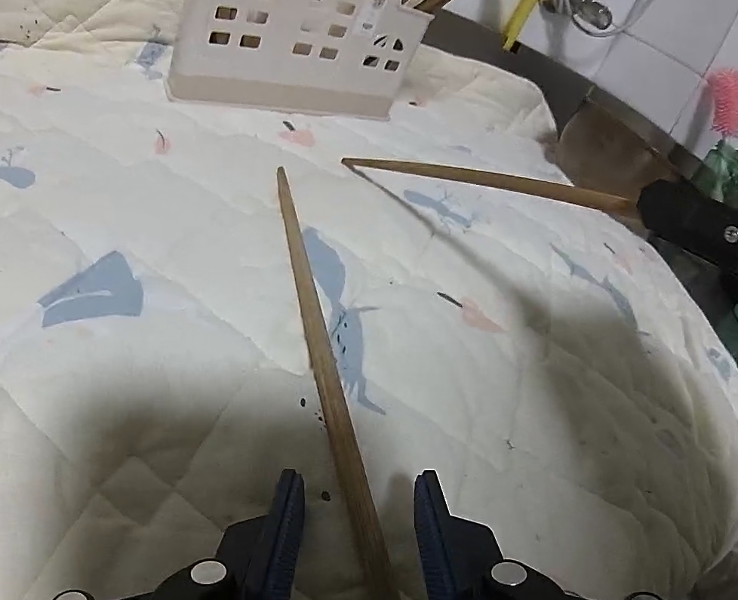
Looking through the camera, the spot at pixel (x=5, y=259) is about 14.5 cm away.
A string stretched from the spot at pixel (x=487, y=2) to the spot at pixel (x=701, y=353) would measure 46.3 cm.
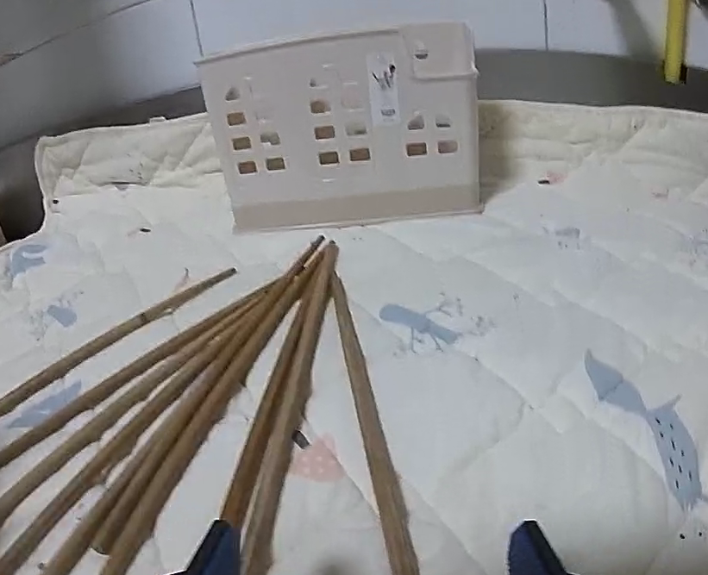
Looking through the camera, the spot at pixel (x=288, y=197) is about 39.2 cm away.
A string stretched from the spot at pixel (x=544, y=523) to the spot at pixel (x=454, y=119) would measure 28.2 cm.
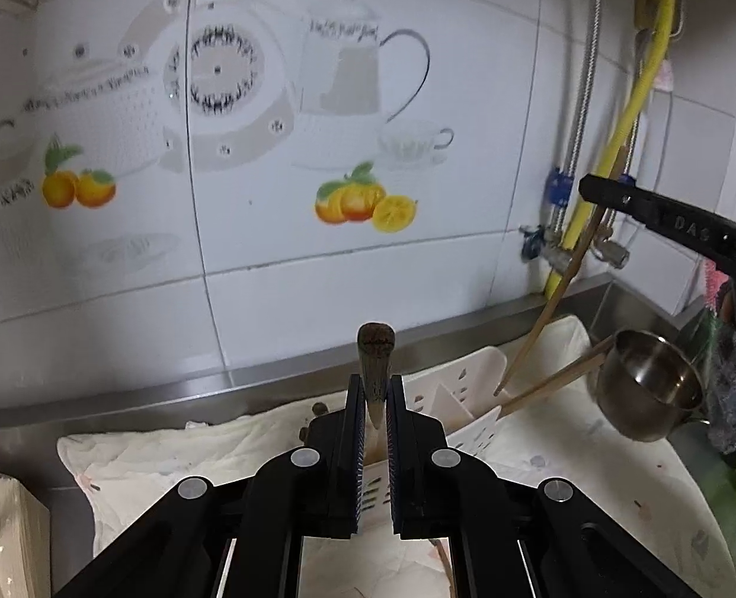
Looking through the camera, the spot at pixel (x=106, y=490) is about 27.8 cm away.
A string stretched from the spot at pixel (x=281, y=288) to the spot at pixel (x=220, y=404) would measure 13.0 cm.
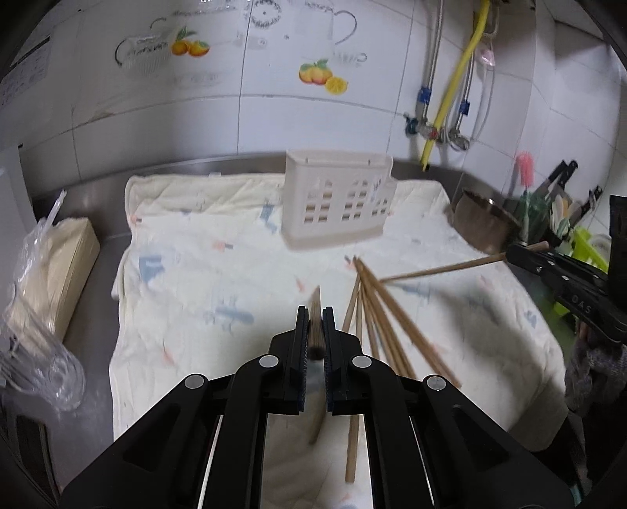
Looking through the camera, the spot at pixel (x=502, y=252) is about 45.0 cm away.
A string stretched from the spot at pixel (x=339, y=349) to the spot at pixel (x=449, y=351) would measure 25.1 cm.
